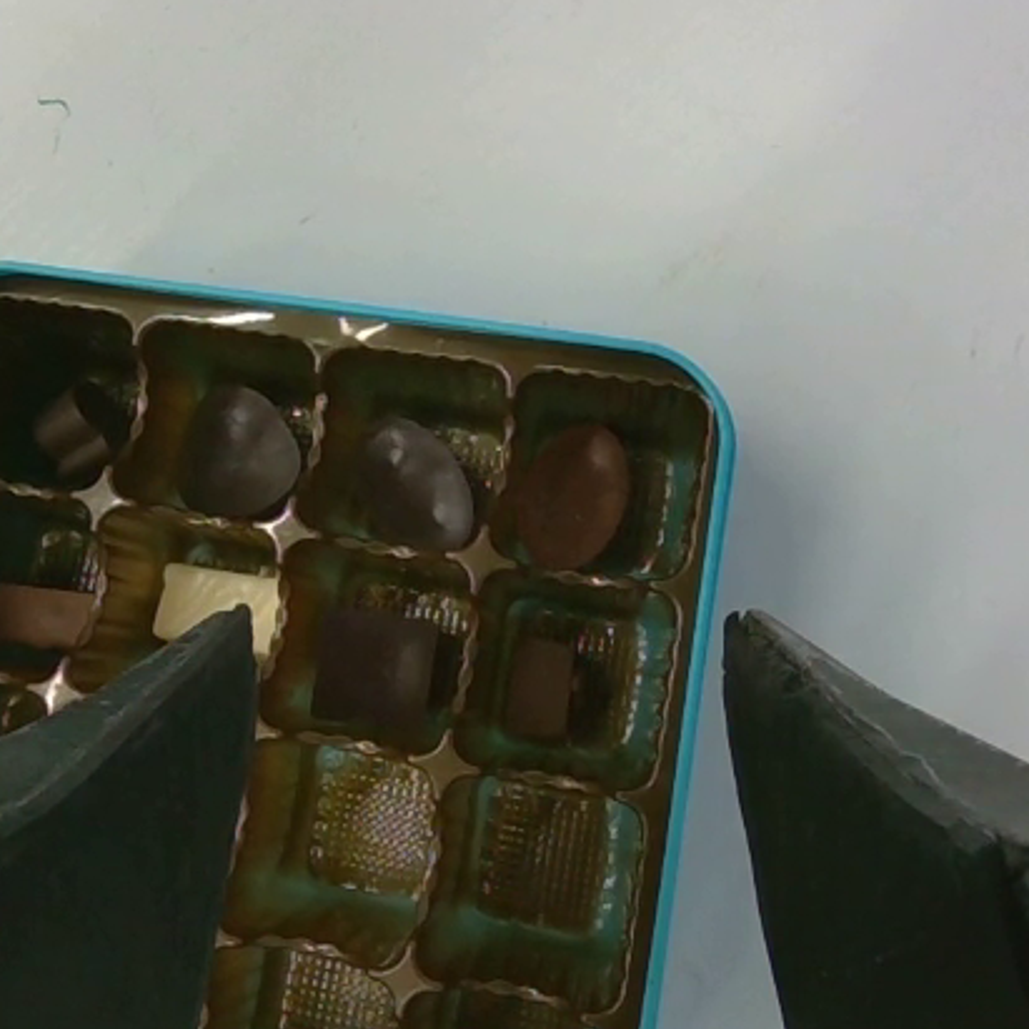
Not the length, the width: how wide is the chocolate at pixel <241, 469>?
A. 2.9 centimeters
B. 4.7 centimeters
A. 2.9 centimeters

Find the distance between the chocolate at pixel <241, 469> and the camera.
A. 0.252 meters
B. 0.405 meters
A. 0.252 meters

